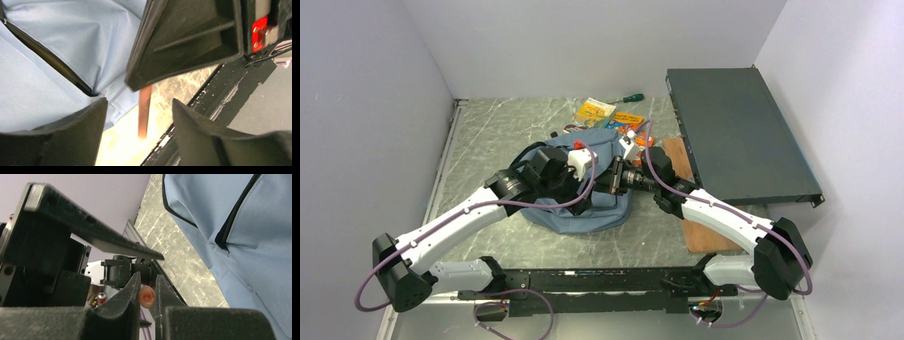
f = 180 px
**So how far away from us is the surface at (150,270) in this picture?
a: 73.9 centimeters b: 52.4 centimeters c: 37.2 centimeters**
b: 52.4 centimeters

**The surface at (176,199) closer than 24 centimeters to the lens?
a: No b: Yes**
a: No

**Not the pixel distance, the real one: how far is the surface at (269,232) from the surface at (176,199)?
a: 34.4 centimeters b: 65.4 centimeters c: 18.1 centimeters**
c: 18.1 centimeters

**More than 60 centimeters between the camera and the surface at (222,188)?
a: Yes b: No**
b: No

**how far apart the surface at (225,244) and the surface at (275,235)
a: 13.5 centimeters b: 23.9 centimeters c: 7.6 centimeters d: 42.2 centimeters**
c: 7.6 centimeters

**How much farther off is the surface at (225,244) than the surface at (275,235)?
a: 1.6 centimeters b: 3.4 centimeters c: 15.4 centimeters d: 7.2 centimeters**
d: 7.2 centimeters

